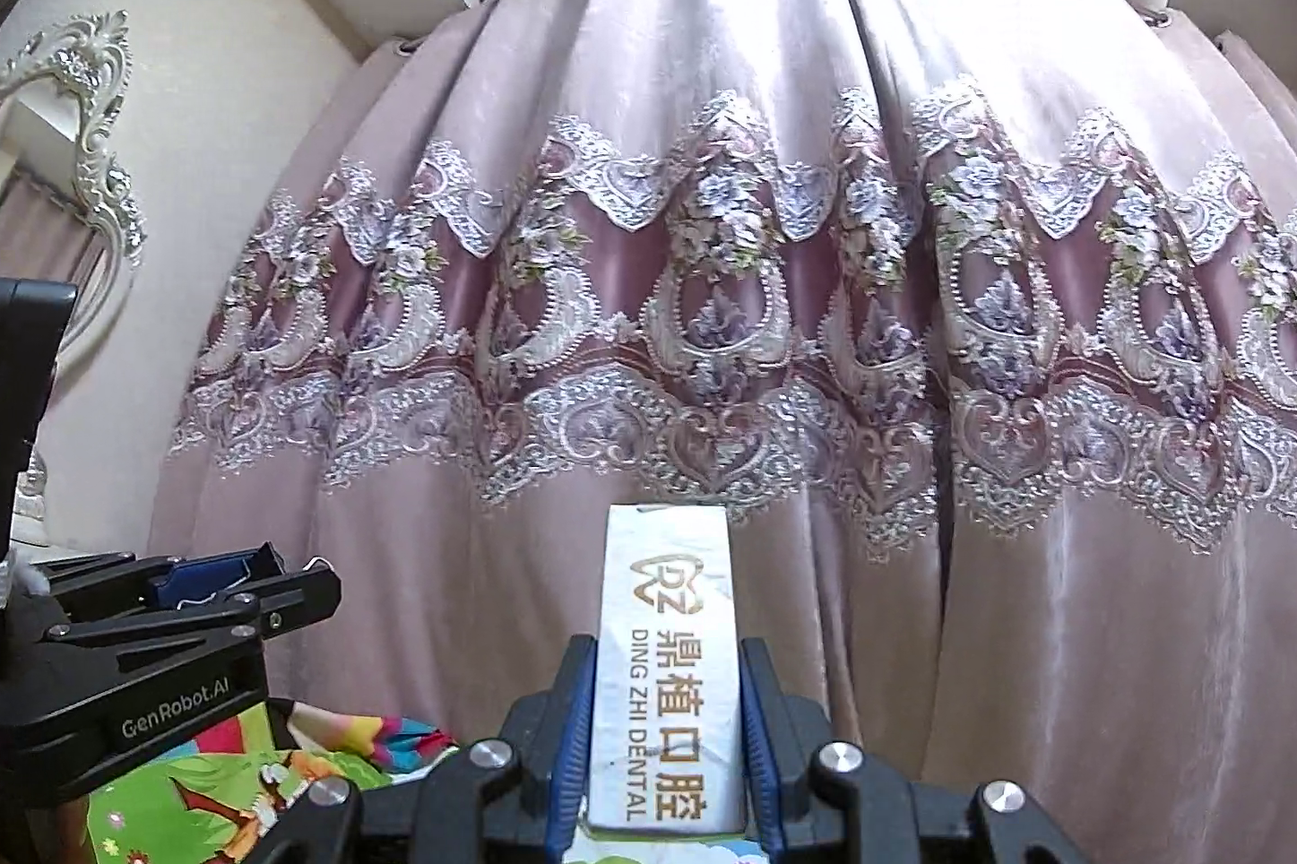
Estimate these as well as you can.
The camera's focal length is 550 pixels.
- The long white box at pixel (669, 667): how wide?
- ~3 centimeters
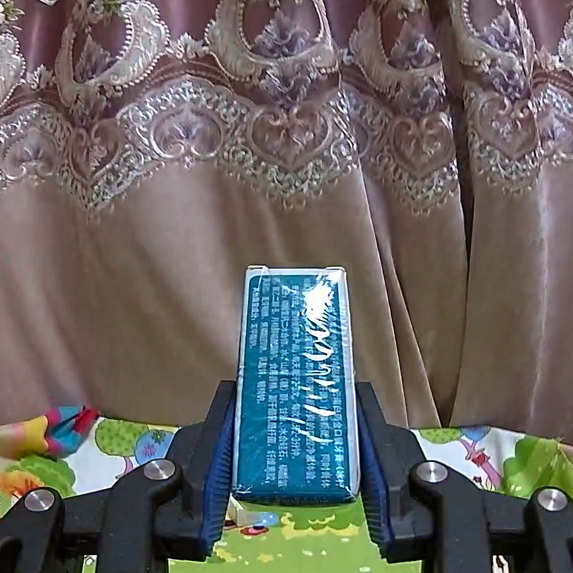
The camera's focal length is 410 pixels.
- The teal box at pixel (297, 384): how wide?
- ~3 centimeters
